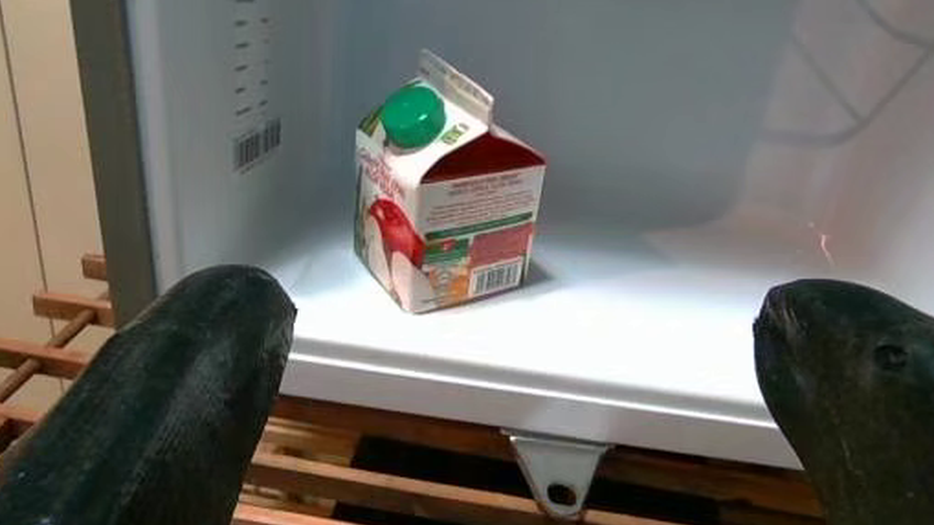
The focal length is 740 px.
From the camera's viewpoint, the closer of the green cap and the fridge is the green cap.
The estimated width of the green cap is 1in.
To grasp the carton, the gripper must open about 4in.
